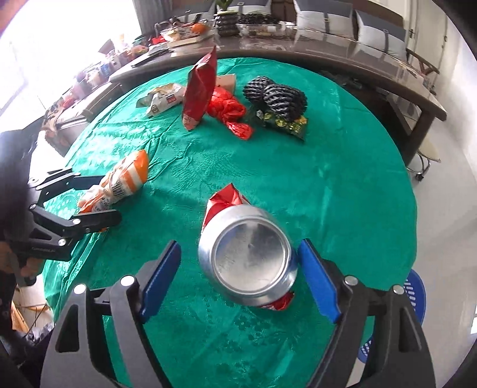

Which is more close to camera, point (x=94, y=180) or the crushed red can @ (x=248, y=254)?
the crushed red can @ (x=248, y=254)
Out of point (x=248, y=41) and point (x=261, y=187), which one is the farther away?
point (x=248, y=41)
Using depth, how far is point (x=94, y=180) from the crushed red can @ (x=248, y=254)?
8.4 inches
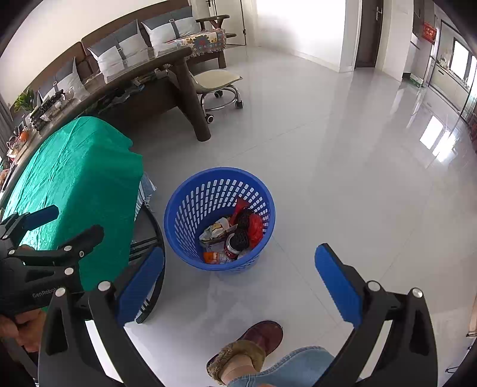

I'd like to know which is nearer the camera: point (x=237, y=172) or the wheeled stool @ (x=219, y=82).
point (x=237, y=172)
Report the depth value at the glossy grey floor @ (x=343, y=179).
28.0 inches
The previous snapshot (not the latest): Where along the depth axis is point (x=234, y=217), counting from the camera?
4.2 inches
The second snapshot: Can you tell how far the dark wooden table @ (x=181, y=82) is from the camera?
24.8 inches
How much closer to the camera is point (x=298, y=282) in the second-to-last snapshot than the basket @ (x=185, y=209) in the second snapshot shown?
13.5 inches
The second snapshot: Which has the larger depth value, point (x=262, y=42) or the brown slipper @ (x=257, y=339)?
point (x=262, y=42)
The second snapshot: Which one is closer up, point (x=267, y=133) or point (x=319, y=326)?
point (x=319, y=326)
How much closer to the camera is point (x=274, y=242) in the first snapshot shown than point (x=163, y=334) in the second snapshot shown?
13.6 inches
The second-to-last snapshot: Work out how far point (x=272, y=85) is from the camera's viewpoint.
8.2 inches
